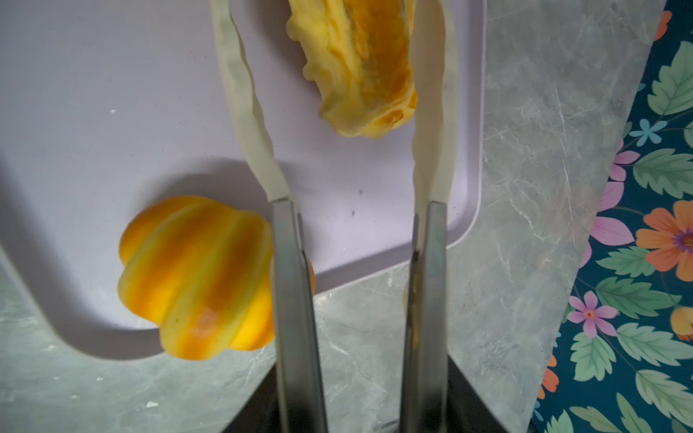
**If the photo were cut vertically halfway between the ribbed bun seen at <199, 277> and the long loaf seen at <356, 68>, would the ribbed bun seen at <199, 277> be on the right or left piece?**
left

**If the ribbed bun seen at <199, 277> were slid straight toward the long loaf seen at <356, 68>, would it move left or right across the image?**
right

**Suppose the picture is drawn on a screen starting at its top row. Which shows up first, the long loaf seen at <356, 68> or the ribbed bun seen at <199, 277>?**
the long loaf

